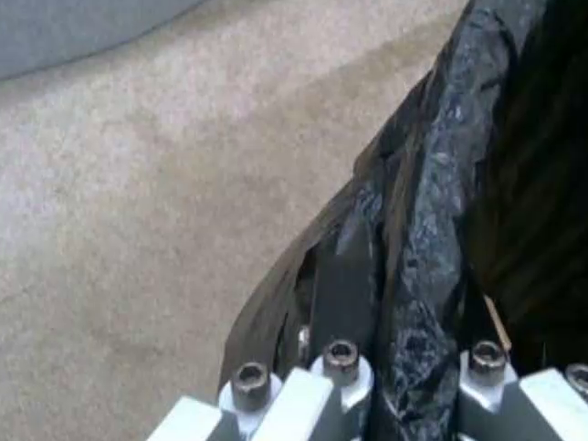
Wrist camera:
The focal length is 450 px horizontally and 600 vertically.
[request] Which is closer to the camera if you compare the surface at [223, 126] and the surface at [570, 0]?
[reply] the surface at [570, 0]
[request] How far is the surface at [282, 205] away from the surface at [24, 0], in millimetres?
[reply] ~275 mm
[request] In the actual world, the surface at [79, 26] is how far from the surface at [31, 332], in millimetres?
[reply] ~237 mm
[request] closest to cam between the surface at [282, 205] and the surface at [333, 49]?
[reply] the surface at [282, 205]
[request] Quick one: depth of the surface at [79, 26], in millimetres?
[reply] ~492 mm
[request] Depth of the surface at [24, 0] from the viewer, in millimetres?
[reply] ~449 mm
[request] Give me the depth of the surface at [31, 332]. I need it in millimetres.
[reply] ~405 mm
